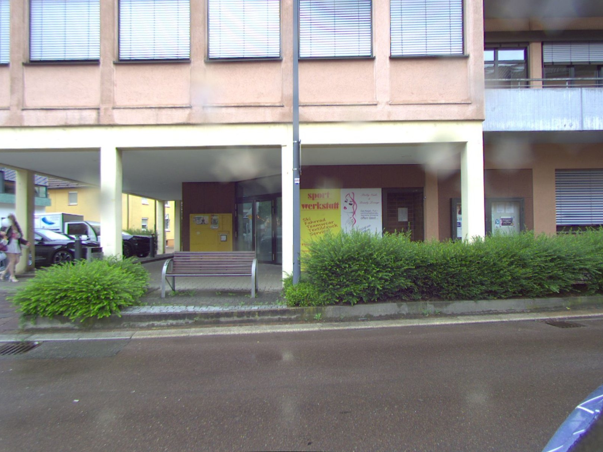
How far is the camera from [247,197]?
44.4 feet

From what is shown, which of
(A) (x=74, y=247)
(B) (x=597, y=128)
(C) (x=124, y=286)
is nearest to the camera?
(C) (x=124, y=286)

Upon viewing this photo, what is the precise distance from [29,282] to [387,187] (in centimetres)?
869

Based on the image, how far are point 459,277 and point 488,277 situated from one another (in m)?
0.55

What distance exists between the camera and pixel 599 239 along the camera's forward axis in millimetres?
7793

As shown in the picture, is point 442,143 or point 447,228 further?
point 447,228

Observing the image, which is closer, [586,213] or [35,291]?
[35,291]

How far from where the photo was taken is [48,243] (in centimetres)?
1168

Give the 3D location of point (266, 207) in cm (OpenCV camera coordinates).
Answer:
(-121, -61, 1294)

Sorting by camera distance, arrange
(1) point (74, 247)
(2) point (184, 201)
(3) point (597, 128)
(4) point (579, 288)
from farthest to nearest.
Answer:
(2) point (184, 201)
(1) point (74, 247)
(3) point (597, 128)
(4) point (579, 288)

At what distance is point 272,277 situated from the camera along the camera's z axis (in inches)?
375

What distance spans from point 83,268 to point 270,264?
6747mm

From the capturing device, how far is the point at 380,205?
1087cm

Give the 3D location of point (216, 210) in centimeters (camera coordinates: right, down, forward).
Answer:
(-322, -55, 1397)

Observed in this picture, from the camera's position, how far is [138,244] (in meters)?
17.2

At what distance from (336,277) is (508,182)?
7251 millimetres

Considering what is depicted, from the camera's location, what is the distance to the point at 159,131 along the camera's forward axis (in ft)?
26.5

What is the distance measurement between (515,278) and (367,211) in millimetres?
4537

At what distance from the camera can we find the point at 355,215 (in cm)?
1085

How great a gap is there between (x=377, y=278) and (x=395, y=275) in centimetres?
38

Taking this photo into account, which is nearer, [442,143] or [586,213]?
[442,143]

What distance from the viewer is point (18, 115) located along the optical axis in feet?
26.0

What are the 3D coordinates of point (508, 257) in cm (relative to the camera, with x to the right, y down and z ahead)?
(377, 55, 696)
